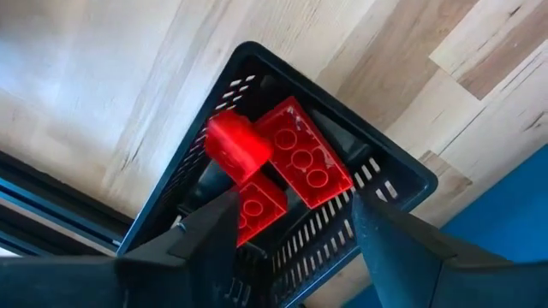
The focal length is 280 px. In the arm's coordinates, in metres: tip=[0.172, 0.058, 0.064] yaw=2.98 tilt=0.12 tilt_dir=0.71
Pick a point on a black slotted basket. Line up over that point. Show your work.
Black slotted basket: at (390, 167)
Spot straight below the gripper: (301, 145)
Offset right in the picture: about 0.050 m
Offset up in the picture: about -0.009 m
Picture right, in the arm's axes = (cos(yaw), sin(yaw)) = (cos(2.98), sin(2.98)) = (-0.987, 0.161)
Picture up, in the arm's axes = (-sin(yaw), cos(yaw)) = (-0.161, -0.987)
Move = offset right * picture right + offset up * picture up = 0.050 * (-0.987, 0.161) + (-0.009) * (-0.161, -0.987) = (-0.048, 0.017) m
New position = tip + move = (0.172, 0.058) + (-0.048, 0.017) = (0.124, 0.075) m
Distance to move = sqrt((-0.048)^2 + 0.017^2) = 0.051 m
Already lined up (within 0.02 m)? 0.051 >= 0.02, so no
